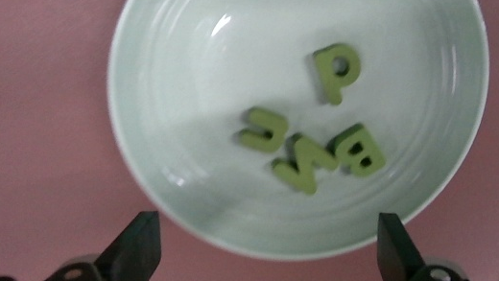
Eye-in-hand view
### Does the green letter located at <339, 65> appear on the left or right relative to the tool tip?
right

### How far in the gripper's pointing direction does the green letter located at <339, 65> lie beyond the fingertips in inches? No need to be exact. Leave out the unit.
2

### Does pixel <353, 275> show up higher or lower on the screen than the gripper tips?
lower

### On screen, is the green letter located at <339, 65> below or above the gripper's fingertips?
above

